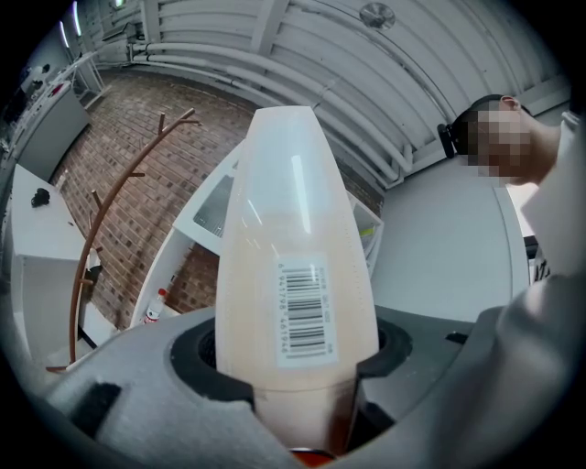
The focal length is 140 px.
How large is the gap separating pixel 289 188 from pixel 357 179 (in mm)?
1486

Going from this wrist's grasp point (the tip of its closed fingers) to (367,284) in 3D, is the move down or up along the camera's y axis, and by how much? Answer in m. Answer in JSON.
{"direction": "up", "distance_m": 0.023}

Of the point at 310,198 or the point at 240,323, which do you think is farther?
the point at 310,198

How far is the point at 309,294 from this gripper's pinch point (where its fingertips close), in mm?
48

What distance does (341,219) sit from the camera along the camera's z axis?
0.293ft

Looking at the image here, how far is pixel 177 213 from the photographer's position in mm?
714

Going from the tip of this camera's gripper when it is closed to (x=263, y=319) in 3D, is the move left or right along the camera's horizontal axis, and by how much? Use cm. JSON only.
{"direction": "left", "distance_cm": 2.3}

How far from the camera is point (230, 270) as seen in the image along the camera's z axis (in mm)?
73

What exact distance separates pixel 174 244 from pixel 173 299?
422mm

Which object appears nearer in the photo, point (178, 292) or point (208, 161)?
point (178, 292)

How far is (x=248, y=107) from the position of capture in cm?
101.0

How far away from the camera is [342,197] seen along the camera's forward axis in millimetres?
96

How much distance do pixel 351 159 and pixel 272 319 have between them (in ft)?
5.335

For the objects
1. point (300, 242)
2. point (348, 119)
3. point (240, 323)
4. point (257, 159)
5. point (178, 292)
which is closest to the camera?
point (240, 323)

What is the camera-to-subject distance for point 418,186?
1.064m

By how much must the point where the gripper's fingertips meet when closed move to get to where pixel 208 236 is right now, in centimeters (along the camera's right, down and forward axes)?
(-33.6, -4.0, 37.4)

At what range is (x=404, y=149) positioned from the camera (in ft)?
3.536

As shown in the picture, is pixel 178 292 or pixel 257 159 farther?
pixel 178 292

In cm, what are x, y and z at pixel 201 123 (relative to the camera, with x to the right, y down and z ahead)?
(-75.6, -91.0, 83.5)

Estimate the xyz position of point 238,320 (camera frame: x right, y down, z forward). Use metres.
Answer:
(-0.028, 0.045, 0.062)

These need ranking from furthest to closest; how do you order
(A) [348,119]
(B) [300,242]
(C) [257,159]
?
(A) [348,119]
(C) [257,159]
(B) [300,242]

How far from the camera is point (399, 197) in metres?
1.239

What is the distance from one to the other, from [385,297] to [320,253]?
3.748ft

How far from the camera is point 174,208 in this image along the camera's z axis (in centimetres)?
71.0

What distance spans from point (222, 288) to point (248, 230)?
0.037m

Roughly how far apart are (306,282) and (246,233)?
4.6 cm

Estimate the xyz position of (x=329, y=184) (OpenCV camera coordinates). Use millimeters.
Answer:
(27, -37, 99)
